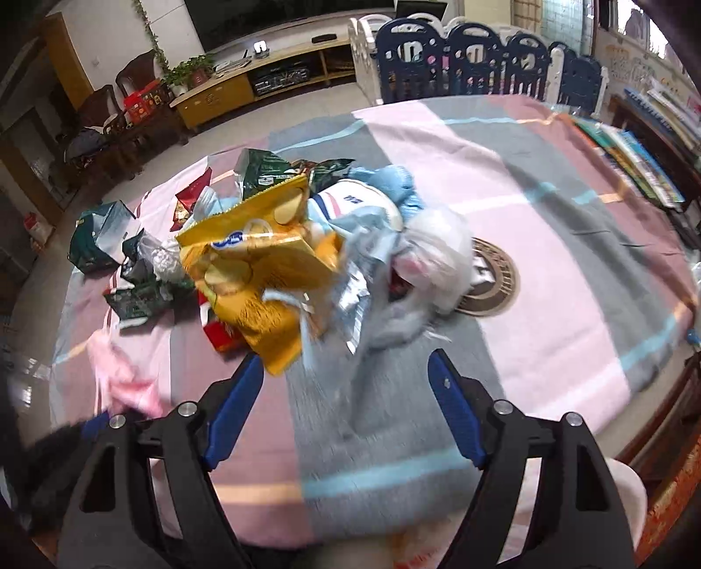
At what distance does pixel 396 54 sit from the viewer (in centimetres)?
93.9

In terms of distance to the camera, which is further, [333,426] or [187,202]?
[187,202]

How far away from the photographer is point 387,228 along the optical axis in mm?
192

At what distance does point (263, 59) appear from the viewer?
57.06 inches

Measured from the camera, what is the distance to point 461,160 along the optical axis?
288 millimetres

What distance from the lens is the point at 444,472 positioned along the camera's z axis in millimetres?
140

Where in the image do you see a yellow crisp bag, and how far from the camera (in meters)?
[262, 272], 0.179 meters

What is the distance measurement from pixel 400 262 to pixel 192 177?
0.409m

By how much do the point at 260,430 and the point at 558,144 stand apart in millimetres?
548

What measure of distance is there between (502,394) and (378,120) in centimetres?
39.4

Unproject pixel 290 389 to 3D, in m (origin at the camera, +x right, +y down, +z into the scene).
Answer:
(-0.043, 0.080, 0.190)

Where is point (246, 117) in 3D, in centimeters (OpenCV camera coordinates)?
(-78.0, -129.7, 169.9)

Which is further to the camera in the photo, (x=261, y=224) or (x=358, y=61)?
(x=358, y=61)

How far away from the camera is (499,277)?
20.7 cm

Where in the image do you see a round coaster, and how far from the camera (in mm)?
(495, 280), 206 mm

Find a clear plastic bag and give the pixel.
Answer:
(420, 272)

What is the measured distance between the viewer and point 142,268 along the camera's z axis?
0.239 m

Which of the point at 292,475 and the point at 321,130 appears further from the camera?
the point at 321,130

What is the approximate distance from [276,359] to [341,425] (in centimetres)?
7.0

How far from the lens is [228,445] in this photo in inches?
2.80
